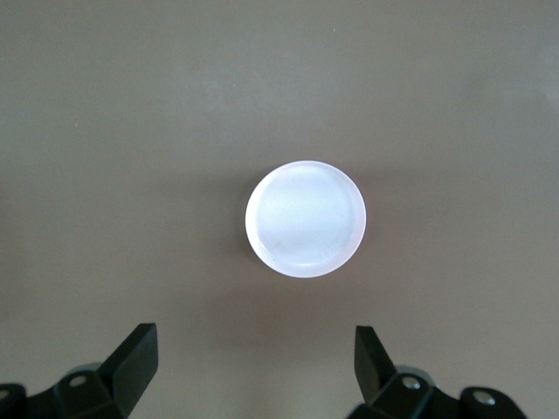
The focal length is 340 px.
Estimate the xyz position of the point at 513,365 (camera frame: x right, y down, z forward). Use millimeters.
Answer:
(421, 281, 609)

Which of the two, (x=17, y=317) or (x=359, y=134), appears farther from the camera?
(x=17, y=317)

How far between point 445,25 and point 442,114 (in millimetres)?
123

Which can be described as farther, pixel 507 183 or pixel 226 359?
pixel 226 359

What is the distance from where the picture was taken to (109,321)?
56.9 centimetres

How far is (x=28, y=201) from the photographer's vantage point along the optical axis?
51.9 centimetres

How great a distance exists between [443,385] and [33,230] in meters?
0.752

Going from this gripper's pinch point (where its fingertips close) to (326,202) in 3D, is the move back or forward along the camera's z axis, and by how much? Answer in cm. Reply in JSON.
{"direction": "forward", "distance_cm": 36.7}

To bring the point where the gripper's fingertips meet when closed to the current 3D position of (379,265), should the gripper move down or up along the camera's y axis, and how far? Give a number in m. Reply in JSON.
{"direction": "down", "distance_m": 0.031}

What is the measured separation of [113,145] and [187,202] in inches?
5.37

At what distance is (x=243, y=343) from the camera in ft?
1.920

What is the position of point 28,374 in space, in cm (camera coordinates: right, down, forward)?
(-44.4, 28.8, 58.8)

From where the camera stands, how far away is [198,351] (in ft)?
1.924

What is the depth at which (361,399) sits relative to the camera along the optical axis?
617 mm

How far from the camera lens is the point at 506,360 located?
0.606 metres

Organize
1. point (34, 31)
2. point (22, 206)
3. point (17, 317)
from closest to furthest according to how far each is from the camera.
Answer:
point (34, 31)
point (22, 206)
point (17, 317)

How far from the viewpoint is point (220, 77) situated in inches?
19.13

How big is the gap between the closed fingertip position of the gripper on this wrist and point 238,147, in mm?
383

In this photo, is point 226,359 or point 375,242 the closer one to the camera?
point 375,242

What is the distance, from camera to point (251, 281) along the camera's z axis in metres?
0.559

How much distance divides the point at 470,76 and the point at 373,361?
51.5cm

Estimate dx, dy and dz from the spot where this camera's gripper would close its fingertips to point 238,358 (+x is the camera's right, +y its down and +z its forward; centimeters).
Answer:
(-6.6, 19.9, 42.8)

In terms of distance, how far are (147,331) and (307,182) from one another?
0.405 meters

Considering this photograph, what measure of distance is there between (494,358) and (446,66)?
20.14 inches

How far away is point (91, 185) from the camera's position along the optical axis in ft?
1.694

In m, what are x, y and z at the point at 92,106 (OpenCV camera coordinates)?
(-0.277, -0.153, 0.490)

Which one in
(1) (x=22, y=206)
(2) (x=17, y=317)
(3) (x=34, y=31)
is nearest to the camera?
(3) (x=34, y=31)
